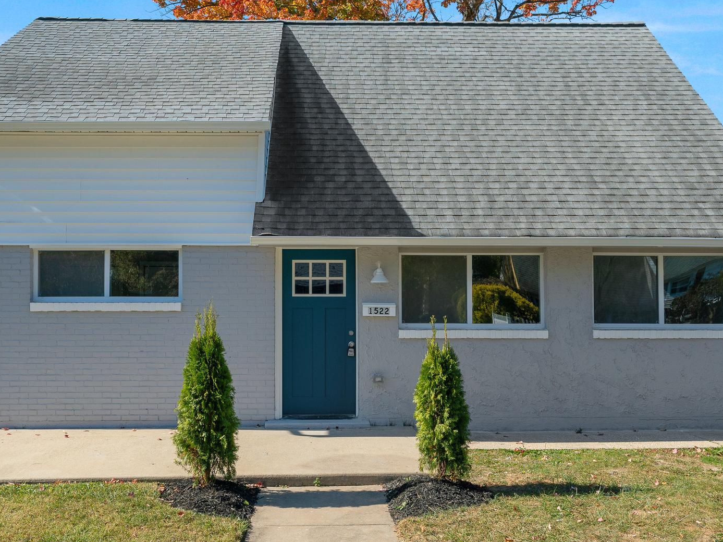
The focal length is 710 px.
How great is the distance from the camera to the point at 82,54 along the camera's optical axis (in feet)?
38.7

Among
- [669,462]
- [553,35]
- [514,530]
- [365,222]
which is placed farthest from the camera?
[553,35]

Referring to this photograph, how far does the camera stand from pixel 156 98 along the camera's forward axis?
1036cm

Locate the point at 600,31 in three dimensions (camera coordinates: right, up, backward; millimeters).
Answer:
(4591, 4613, -14021)

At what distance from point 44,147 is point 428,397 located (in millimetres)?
6695

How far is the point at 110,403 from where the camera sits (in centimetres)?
985

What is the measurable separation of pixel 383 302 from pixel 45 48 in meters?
7.38

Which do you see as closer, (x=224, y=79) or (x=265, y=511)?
(x=265, y=511)

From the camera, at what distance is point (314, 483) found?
24.3 ft

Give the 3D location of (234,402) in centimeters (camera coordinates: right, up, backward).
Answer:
(-179, -186, -989)

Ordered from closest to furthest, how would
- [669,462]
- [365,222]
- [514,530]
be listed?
[514,530], [669,462], [365,222]

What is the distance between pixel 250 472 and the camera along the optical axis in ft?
24.6

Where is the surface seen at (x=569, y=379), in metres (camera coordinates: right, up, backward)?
(2.94, -1.53, -10.16)

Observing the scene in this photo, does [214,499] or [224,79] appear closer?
[214,499]

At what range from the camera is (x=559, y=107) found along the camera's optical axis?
12064mm

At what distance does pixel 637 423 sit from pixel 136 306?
23.9ft

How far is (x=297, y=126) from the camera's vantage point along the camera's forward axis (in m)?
11.2

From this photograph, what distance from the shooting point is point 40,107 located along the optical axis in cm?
995

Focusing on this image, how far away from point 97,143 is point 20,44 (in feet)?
11.8

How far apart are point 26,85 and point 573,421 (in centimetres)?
945

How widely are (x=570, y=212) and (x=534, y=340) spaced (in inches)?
74.2

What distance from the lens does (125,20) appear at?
13366 mm

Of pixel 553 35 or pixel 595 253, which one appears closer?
pixel 595 253
